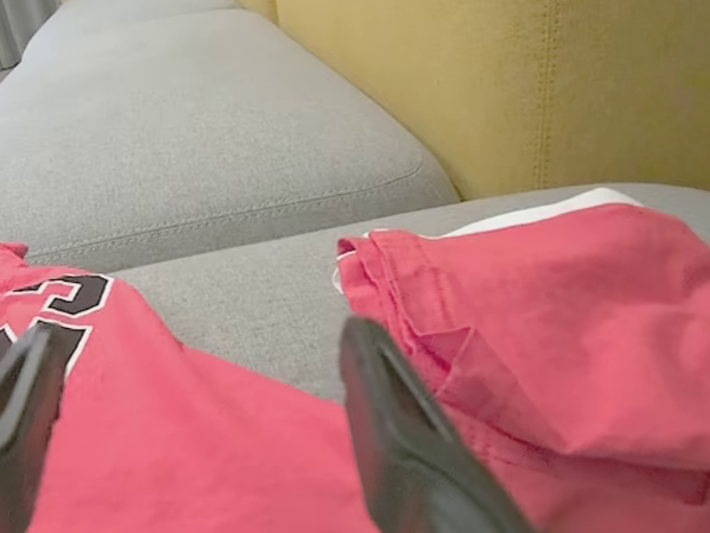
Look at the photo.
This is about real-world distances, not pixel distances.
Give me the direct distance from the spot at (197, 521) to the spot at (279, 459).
34 millimeters
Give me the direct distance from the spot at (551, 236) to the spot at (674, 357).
75 millimeters
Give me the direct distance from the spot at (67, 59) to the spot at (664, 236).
1032 millimeters
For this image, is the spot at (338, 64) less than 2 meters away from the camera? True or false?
True
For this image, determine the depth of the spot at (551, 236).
308 millimeters
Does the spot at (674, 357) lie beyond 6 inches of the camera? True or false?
True
